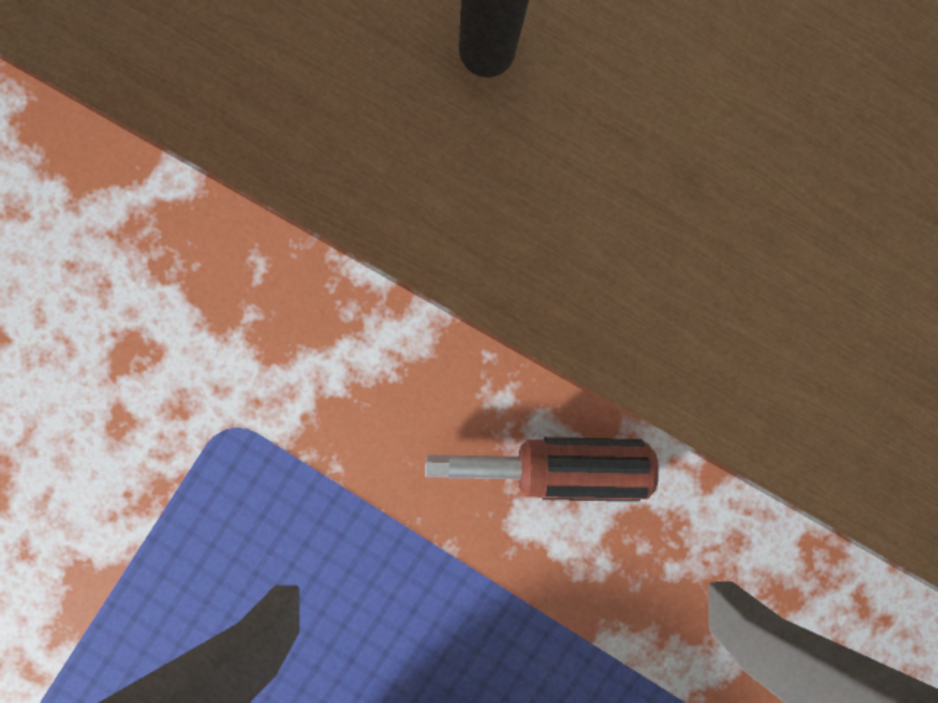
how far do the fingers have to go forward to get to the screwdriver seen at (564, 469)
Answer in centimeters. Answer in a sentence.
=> Along the gripper's pointing direction, the screwdriver seen at (564, 469) lies ahead of the fingertips by 13.2 cm.
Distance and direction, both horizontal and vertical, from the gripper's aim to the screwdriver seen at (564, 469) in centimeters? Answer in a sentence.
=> For the TCP to aim directly at the screwdriver seen at (564, 469), the required in-plane correction is 3.4 cm right and 0.3 cm up.
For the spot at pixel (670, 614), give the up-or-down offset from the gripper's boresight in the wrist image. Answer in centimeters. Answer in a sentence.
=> On the wrist cam picture, the spot at pixel (670, 614) is away from where the fingers aim, vertically, by 7.0 cm down.
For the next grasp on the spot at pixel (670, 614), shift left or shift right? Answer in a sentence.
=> To reach the spot at pixel (670, 614), the hand has to go right.
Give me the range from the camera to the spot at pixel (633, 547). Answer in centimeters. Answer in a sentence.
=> The spot at pixel (633, 547) has a depth from the camera of 30.9 cm.
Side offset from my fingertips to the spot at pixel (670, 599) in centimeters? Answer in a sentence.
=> The lateral move that lines the hand up with the spot at pixel (670, 599) is 8.7 cm right.
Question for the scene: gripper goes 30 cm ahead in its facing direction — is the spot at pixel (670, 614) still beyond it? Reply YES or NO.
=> NO
